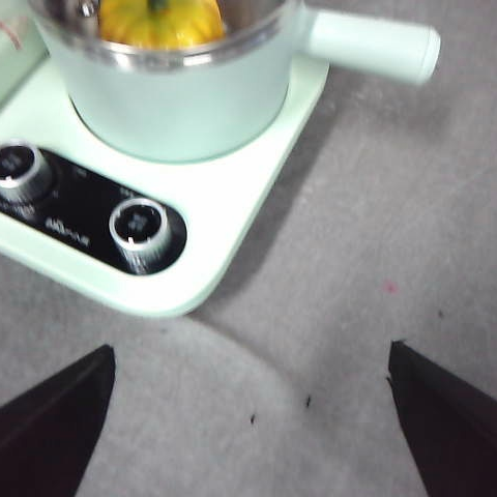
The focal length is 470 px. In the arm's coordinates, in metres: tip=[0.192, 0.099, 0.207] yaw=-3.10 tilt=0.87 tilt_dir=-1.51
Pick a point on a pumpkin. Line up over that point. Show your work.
Pumpkin: at (167, 25)
Where the gripper would land: (256, 441)
Gap right in the image: about -0.054 m
Gap up in the image: about 0.223 m
Image right, in the arm's axes = (cos(yaw), sin(yaw)) = (cos(-3.10), sin(-3.10)) = (-0.999, -0.042)
Image up, in the arm's axes = (-sin(yaw), cos(yaw)) = (0.042, -0.999)
Move = gap right * image right + gap up * image up = -0.054 * (-0.999, -0.042) + 0.223 * (0.042, -0.999) = (0.063, -0.221) m
Goal = tip + move = (0.192, 0.099) + (0.063, -0.221) = (0.255, -0.122) m
Distance to move = sqrt(0.063^2 + (-0.221)^2) = 0.230 m
Lined up before the move (within 0.02 m)? 0.230 >= 0.02, so no
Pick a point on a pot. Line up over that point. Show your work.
Pot: at (191, 104)
Where the gripper would land: (256, 441)
Gap right in the image: about -0.035 m
Gap up in the image: about 0.158 m
Image right, in the arm's axes = (cos(yaw), sin(yaw)) = (cos(-3.10), sin(-3.10)) = (-0.999, -0.042)
Image up, in the arm's axes = (-sin(yaw), cos(yaw)) = (0.042, -0.999)
Move = gap right * image right + gap up * image up = -0.035 * (-0.999, -0.042) + 0.158 * (0.042, -0.999) = (0.042, -0.156) m
Goal = tip + move = (0.192, 0.099) + (0.042, -0.156) = (0.234, -0.057) m
Distance to move = sqrt(0.042^2 + (-0.156)^2) = 0.162 m
Lined up before the move (within 0.02 m)? 0.162 >= 0.02, so no
